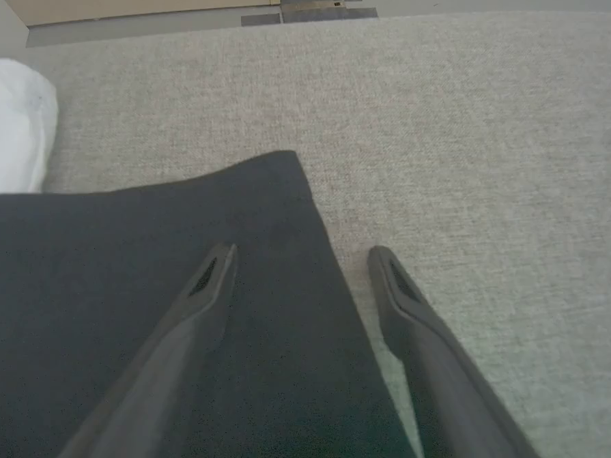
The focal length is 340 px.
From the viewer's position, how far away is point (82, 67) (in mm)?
131

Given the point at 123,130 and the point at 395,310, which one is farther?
the point at 123,130

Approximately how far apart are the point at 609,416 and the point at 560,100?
0.350 ft

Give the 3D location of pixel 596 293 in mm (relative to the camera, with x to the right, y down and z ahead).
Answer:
(85, 19, 99)

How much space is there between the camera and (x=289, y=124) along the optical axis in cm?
11.8

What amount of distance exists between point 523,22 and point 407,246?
0.127 metres

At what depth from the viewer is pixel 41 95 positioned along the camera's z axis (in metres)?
0.109

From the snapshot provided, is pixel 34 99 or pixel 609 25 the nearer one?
pixel 34 99

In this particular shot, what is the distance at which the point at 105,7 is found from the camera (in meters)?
0.564

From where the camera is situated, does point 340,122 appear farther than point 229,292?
Yes

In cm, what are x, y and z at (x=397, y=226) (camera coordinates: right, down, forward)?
(2.8, -0.1, 10.4)

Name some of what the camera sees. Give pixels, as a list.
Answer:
- flat black sleeve (126, 284)

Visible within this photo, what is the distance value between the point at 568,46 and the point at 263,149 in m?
0.140

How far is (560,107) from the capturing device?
12.6cm

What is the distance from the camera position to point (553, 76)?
0.134 metres

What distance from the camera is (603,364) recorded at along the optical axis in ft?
0.303

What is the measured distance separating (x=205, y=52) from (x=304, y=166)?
0.232 feet

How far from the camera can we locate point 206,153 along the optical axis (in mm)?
115
